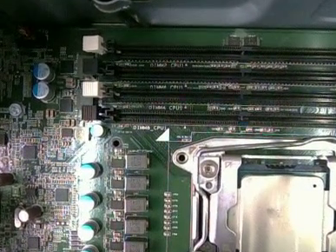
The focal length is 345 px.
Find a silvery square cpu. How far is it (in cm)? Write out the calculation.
Location: (280, 221)
Edges: (235, 220), (323, 220)
Apparent span = 323 − 235 = 88 px
Physical span ≈ 4.0 cm
Depth = focal length × physical span ÷ apparent span = 345 × 4.0 ÷ 88 = 15.7 cm
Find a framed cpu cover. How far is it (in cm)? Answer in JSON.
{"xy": [226, 212], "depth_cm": 16.0}
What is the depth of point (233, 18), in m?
0.16
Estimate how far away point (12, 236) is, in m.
0.17
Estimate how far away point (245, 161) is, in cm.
16.2
